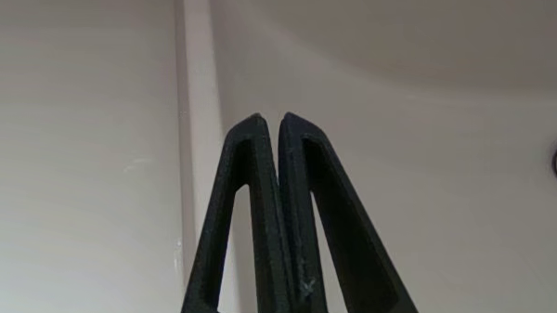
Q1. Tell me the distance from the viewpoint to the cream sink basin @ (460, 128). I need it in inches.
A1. 19.2 in.

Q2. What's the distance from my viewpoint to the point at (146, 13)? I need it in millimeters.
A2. 443 mm.

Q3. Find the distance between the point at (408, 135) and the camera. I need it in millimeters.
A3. 472 mm.

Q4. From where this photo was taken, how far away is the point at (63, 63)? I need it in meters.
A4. 0.398 m.

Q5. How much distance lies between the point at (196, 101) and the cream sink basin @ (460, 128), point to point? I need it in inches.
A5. 10.3 in.

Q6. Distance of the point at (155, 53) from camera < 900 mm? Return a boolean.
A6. True

